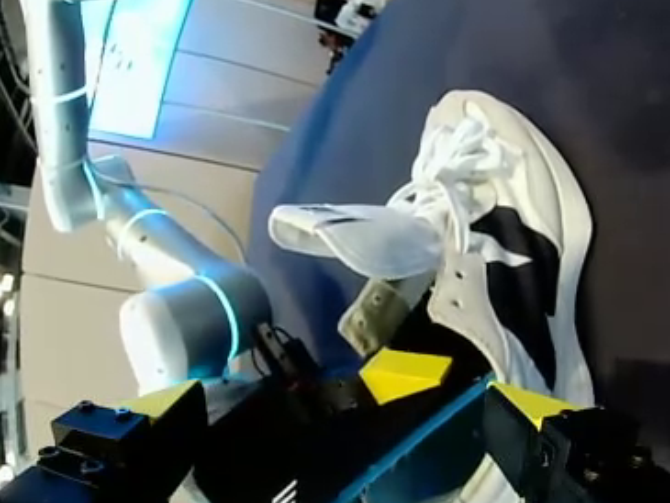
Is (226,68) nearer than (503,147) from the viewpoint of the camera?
No

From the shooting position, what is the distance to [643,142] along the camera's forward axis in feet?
0.531

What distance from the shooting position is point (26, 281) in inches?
67.92

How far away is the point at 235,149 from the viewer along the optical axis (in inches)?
87.90

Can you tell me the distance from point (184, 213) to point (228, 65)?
3.614ft

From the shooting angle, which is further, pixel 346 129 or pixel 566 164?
pixel 346 129

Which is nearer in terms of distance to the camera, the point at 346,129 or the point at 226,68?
the point at 346,129

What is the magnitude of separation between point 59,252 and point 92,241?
223 mm

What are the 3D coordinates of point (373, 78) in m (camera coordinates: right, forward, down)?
(0.052, 0.493, -0.237)

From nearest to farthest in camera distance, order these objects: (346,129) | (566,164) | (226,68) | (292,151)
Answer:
1. (566,164)
2. (346,129)
3. (292,151)
4. (226,68)

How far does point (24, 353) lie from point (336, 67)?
2319 mm

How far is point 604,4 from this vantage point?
17.8 centimetres

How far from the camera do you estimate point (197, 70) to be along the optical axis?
2.264 meters

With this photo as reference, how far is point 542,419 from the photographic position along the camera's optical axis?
0.253ft

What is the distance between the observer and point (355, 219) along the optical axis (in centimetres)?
15.7

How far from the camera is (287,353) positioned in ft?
0.747

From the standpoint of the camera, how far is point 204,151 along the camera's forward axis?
214.0cm

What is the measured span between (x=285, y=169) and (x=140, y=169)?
5.045 ft

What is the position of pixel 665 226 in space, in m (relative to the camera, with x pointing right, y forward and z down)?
(0.173, 0.148, -0.012)

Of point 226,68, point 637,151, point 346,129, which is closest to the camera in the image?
point 637,151

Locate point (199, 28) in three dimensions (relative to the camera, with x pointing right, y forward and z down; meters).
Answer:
(-0.961, 2.271, -1.547)

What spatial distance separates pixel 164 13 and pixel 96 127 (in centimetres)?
68.1

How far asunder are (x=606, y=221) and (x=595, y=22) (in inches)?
5.58
